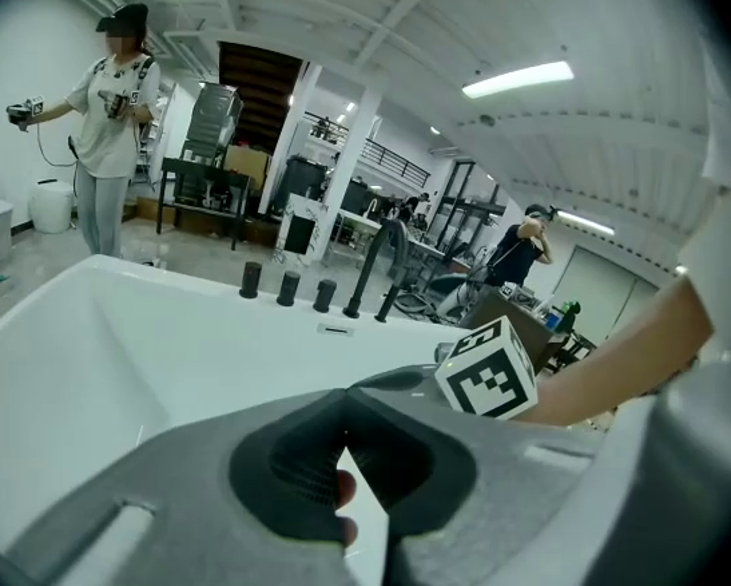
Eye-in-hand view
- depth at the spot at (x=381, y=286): 299 centimetres
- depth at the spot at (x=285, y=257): 224 centimetres
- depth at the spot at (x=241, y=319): 45 centimetres
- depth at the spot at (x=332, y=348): 58 centimetres
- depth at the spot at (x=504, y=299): 112 centimetres
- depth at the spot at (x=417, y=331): 70 centimetres
